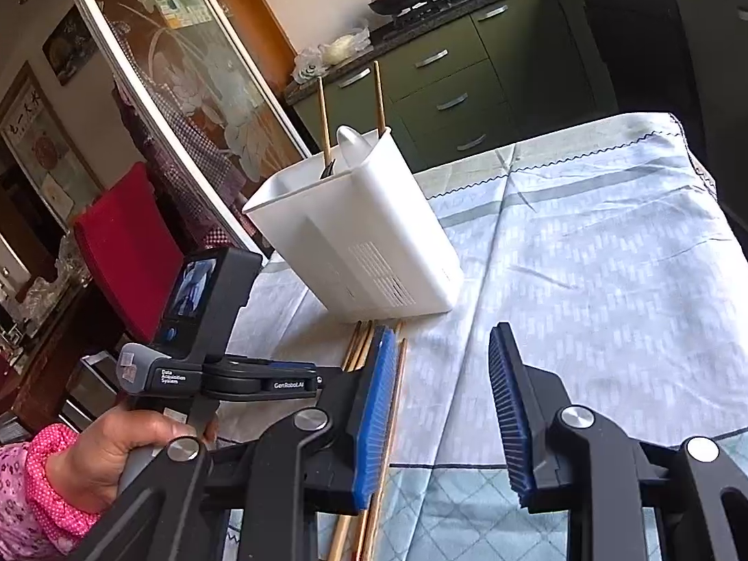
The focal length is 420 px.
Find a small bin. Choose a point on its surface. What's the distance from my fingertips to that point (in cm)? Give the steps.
Where the fingertips would meet: pixel (439, 354), depth ~ 12.9 cm
Small bin: pixel (362, 235), depth ~ 31.7 cm
Ahead = object depth - fingertip depth = 31.7 - 12.9 = 18.8 cm
Right of the fingertips ~ -5.7 cm
Down from the fingertips ~ -3.8 cm
Distance = sqrt(ahead**2 + right**2 + down**2) = sqrt(18.8**2 + (-5.7)**2 + (-3.8)**2) = 20.0 cm
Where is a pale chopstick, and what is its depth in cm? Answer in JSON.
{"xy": [369, 548], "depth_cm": 21.4}
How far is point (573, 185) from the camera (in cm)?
42.0
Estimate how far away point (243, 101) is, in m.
1.382
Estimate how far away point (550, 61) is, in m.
1.718
